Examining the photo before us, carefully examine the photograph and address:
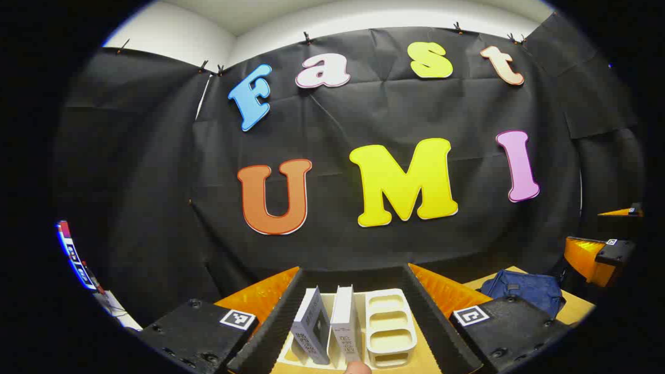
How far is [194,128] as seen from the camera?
3.397 ft

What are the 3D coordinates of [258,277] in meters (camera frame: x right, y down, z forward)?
(-0.385, 0.511, 0.849)

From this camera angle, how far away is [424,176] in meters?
0.66

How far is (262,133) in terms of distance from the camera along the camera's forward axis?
884mm

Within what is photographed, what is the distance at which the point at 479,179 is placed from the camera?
59.2 cm

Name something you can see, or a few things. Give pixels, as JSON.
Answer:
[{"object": "white slotted bookshelf rack", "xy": [389, 332]}, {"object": "blue schoolbag", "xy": [526, 292]}]

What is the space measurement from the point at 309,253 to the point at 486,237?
28.46 inches

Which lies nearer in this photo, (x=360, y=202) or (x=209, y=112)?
(x=360, y=202)

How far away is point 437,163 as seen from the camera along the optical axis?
2.130ft

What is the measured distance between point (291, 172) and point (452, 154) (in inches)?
25.57

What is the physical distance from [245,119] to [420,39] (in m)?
1.06

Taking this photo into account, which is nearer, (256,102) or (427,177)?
(427,177)

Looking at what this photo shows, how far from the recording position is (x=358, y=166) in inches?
29.01

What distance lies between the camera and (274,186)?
2.770ft

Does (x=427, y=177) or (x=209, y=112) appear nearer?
(x=427, y=177)

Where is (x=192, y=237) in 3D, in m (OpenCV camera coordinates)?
(-0.820, 0.328, 0.894)

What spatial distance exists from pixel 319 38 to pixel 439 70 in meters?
0.71

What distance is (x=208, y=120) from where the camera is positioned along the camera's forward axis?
100.9 centimetres
